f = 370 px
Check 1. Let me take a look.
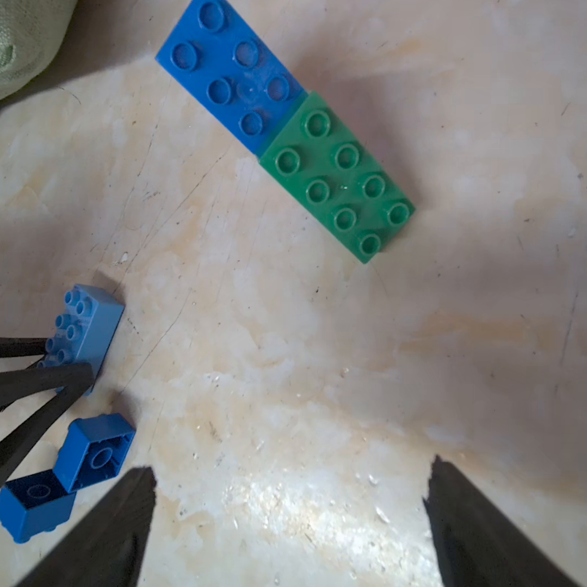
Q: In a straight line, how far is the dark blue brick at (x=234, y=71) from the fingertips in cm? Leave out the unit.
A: 14
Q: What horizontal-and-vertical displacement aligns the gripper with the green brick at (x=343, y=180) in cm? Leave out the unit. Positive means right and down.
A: (2, -6)
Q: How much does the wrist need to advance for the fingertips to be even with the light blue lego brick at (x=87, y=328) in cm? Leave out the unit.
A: 14
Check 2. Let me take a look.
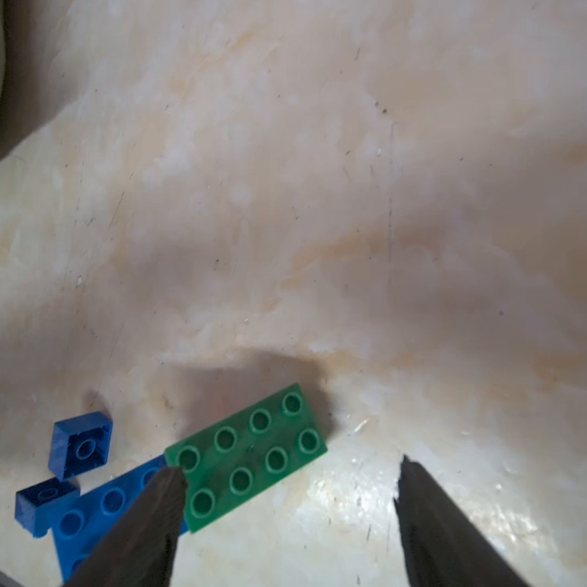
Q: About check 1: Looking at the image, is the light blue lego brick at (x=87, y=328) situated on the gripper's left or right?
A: left
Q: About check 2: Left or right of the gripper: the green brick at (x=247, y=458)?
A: left
